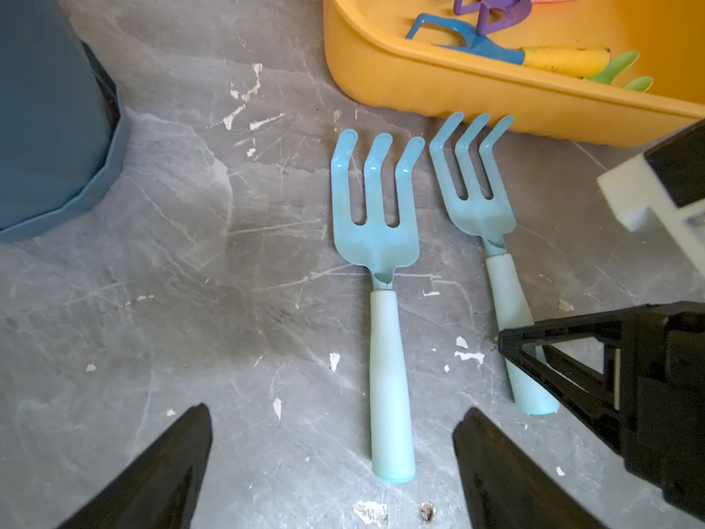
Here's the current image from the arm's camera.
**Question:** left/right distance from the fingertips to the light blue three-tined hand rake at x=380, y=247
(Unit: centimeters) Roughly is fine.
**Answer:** Right: 4 cm.

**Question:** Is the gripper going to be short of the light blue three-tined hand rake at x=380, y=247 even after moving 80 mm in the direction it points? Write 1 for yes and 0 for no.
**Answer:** 1

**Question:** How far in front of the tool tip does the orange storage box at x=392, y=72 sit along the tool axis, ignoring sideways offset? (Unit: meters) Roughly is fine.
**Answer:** About 0.16 m.

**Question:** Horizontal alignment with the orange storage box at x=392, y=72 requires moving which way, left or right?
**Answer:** Right.

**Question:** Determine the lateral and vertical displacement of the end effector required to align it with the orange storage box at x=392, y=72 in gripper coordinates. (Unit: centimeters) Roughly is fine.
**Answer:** Right: 4 cm, then up: 10 cm.

